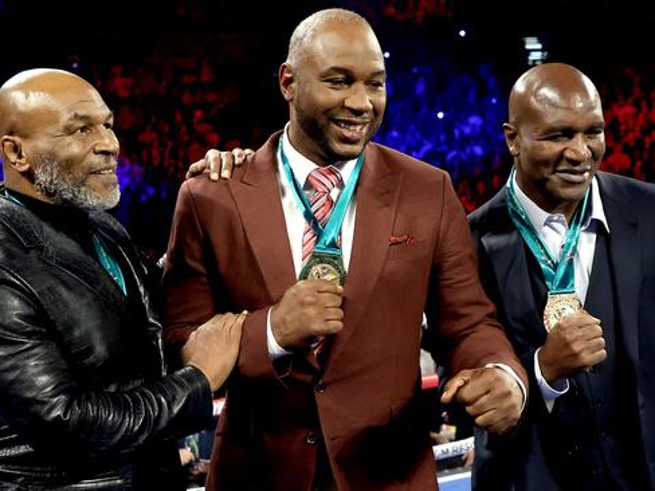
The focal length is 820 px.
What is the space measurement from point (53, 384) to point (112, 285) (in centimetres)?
22

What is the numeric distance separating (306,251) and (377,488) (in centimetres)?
42

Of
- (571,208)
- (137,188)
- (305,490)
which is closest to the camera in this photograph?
(305,490)

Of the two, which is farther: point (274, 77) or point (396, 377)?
point (274, 77)

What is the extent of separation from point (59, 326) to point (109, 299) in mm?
102

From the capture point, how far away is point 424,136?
33.7 ft

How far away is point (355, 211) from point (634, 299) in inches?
22.3

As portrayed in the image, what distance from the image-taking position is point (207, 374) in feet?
4.34

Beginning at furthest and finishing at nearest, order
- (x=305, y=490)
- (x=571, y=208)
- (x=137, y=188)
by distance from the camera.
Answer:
(x=137, y=188) > (x=571, y=208) > (x=305, y=490)

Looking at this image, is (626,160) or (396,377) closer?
(396,377)

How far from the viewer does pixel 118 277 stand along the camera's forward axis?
1427 mm

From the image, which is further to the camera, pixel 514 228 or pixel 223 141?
pixel 223 141

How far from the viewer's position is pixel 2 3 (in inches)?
318

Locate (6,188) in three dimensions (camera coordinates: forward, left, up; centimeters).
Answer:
(139, 55, 10)

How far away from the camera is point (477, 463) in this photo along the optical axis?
1.62 m

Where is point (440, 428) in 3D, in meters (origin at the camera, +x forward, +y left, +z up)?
(4.38, -0.61, -0.98)

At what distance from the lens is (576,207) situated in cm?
165

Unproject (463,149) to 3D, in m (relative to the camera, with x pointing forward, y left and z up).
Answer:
(10.27, -1.72, 1.21)

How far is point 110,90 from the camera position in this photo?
8159mm

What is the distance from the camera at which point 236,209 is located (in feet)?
4.73

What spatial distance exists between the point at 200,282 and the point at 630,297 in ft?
2.64

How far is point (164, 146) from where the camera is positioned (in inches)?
326

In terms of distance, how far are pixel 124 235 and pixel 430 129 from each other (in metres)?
9.02
